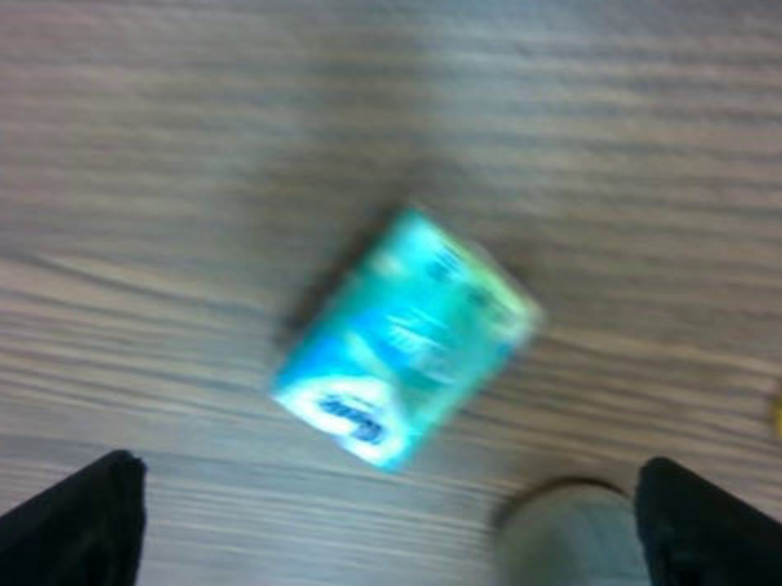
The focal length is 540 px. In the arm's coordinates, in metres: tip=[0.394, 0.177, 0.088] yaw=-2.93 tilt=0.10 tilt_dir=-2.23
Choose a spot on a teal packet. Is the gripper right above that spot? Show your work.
Teal packet: pixel (429, 318)
Going straight down, the gripper lands at: (388, 330)
Offset right in the picture ~ 0.012 m
Offset up in the picture ~ 0.004 m
Picture right, in the arm's axes = (cos(yaw), sin(yaw)) = (cos(-2.93), sin(-2.93)) = (-0.978, -0.210)
Picture up, in the arm's axes = (-sin(yaw), cos(yaw)) = (0.210, -0.978)
Move = offset right * picture right + offset up * picture up = 0.012 * (-0.978, -0.210) + 0.004 * (0.210, -0.978) = (-0.011, -0.006) m
New position = tip + move = (0.394, 0.177) + (-0.011, -0.006) = (0.383, 0.171) m
Length of the move = sqrt((-0.011)**2 + (-0.006)**2) = 0.013 m
Lined up (within 0.02 m)? 0.013 < 0.02, so yes
